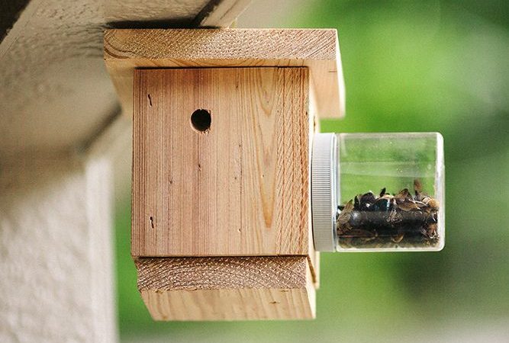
Input: Depth of the threaded jar lid at x=323, y=191 from the viewer?
Output: 82.0 cm
Input: Depth of the light wood plank at x=230, y=56 from the viewer?
Output: 79.9 cm
Input: Depth of the wooden bee trap from the viewer?
Output: 80.7 cm
Input: Depth of the clear glass jar at x=378, y=192 from the viewer?
Output: 83.7 cm
Input: Depth of the wooden front panel from the viewer?
Output: 80.8 cm
Input: Depth of pixel x=114, y=34 from the viewer?
Output: 79.4 cm
Input: Between pixel x=259, y=236 and pixel x=24, y=226, which is at greater depth?
Output: pixel x=24, y=226
Input: Give me the depth of pixel x=311, y=229.
Output: 82.0 cm
